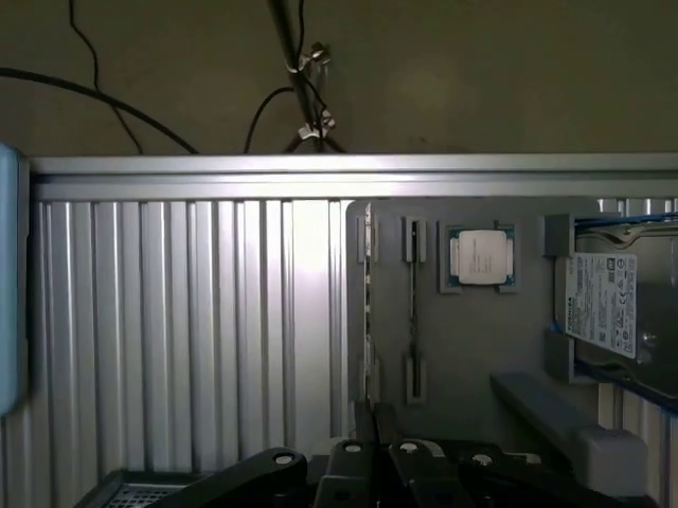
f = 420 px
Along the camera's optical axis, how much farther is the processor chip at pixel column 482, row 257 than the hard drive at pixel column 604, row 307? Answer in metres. Approx. 0.056 m
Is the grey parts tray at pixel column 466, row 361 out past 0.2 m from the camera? Yes
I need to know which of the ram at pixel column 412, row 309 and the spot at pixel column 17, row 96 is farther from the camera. The spot at pixel column 17, row 96
